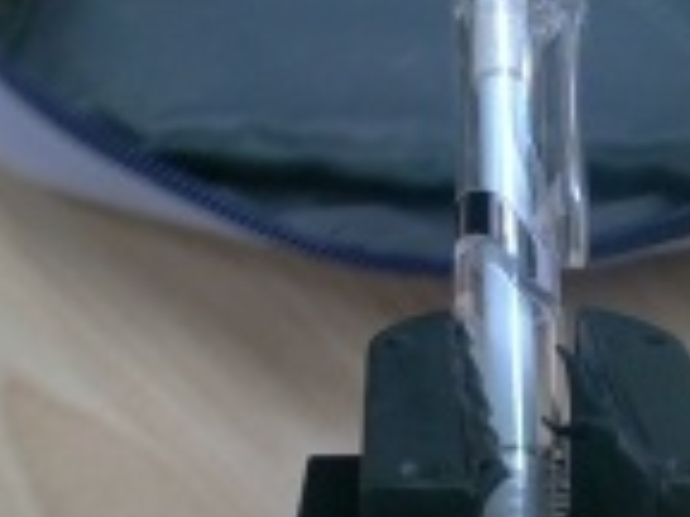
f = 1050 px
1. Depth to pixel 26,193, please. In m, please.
0.219 m
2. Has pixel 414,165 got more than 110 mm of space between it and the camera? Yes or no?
yes
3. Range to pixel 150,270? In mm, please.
207 mm
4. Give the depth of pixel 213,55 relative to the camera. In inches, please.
8.7 in
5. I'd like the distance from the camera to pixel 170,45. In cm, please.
22.2 cm
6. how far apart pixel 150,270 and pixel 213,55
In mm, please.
48 mm
